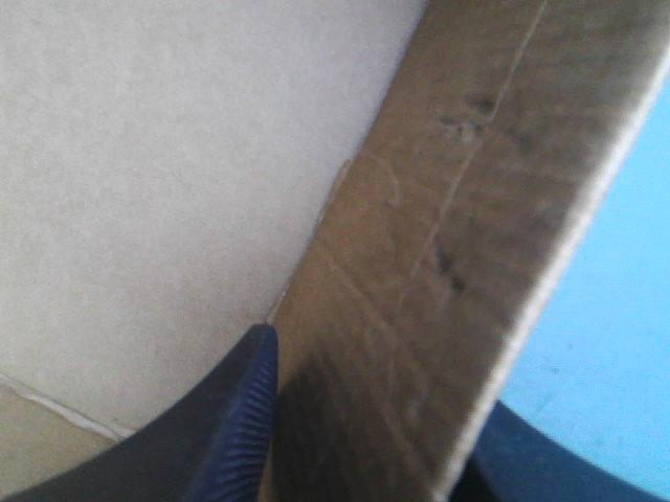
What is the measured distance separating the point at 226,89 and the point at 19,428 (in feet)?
0.44

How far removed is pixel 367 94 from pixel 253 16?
0.151 feet

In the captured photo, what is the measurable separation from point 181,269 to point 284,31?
87 millimetres

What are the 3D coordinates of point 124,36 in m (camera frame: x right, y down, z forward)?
(-0.070, -0.064, 0.175)

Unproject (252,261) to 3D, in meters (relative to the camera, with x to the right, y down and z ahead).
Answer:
(-0.027, 0.012, 0.174)

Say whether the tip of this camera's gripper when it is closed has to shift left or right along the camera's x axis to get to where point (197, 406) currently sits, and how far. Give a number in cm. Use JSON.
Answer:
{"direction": "left", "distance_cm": 2.3}

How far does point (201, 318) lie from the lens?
0.17m

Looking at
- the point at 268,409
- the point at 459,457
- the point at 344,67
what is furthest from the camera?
the point at 344,67

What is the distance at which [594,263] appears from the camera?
18.2 cm

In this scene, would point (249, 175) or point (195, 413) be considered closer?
point (195, 413)

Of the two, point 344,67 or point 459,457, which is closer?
point 459,457

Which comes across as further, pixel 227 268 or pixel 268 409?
pixel 227 268

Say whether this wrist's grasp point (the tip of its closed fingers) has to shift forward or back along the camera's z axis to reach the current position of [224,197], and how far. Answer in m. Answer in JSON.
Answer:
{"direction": "forward", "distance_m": 0.052}

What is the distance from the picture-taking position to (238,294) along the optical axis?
0.573 ft

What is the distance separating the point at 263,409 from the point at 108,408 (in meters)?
0.10

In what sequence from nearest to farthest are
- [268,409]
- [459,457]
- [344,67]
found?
[459,457] → [268,409] → [344,67]

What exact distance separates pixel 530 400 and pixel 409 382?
12.6cm

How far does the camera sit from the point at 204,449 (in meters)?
0.07

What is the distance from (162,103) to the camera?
0.17m

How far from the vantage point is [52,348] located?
0.577 ft

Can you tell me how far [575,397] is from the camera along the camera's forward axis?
0.18 m

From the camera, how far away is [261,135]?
174mm

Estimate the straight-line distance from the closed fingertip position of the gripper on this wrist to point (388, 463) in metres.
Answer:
0.05

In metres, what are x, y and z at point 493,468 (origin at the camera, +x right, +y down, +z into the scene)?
(0.021, 0.031, 0.067)

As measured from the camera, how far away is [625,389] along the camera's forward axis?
0.18m

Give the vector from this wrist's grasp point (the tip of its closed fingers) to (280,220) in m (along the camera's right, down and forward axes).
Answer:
(-0.020, -0.034, 0.052)
